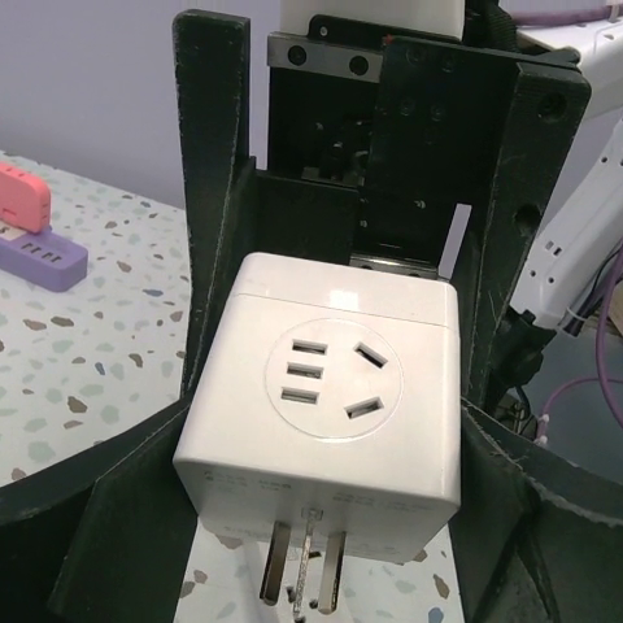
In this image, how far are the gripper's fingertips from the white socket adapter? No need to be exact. Estimated at 0.04 m.
